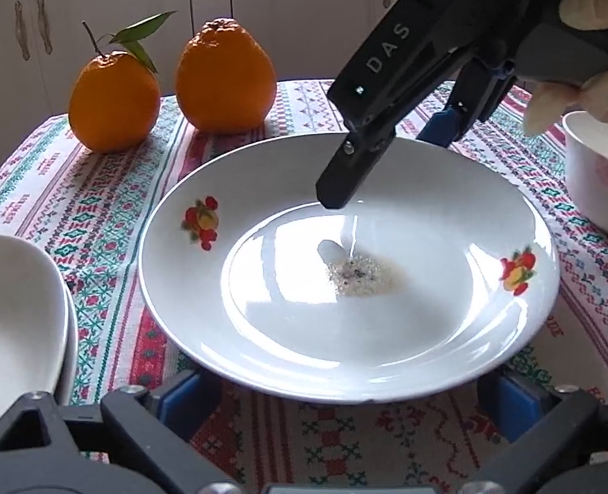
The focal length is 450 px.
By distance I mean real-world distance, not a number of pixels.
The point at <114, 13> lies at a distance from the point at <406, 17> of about 35.7 inches.
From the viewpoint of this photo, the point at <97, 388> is 6.3 inches away.
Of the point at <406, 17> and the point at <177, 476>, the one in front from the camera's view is the point at <177, 476>.
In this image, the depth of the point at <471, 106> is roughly 8.8 inches.
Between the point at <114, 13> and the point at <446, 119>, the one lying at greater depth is the point at <114, 13>.
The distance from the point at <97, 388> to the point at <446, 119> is 8.6 inches.
